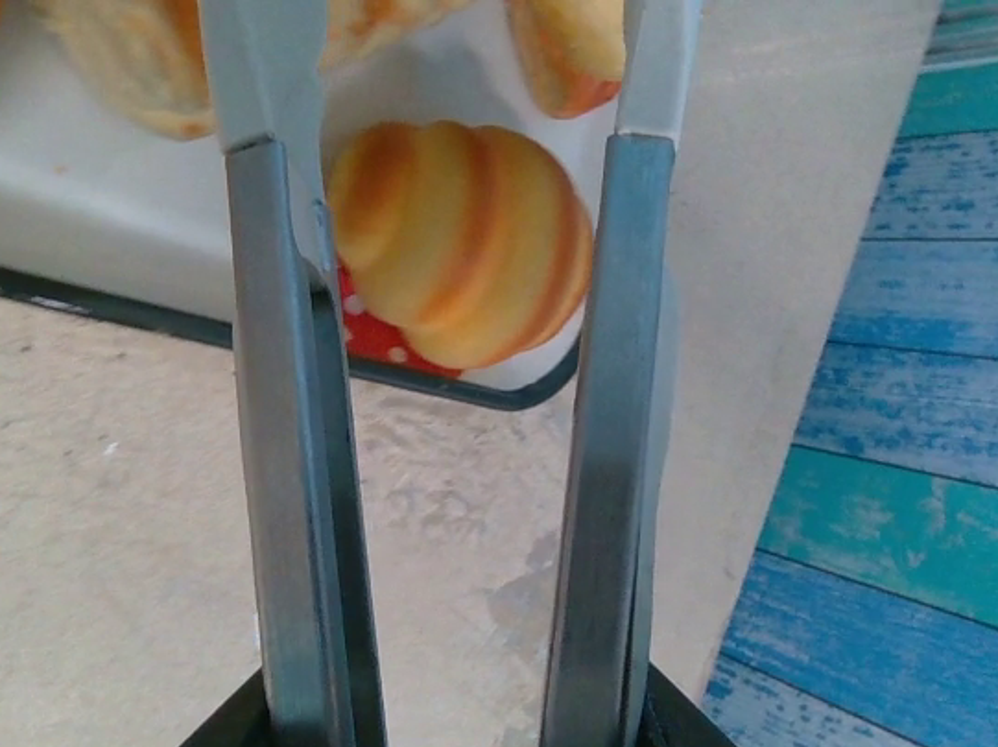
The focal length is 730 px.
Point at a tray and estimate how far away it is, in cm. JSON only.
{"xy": [59, 207], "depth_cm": 16.0}
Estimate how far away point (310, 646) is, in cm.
7.8
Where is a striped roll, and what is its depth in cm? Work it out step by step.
Position in the image: (463, 240)
Opposite edges: (457, 122), (465, 371)
Apparent size = sqrt((465 - 457)**2 + (371 - 122)**2) = 249 px
Physical size ~ 6.9 cm
Depth = focal length * physical size / apparent size = 730 * 6.9 / 249 = 20.2 cm
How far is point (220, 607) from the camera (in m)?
0.215
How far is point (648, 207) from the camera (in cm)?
8.6
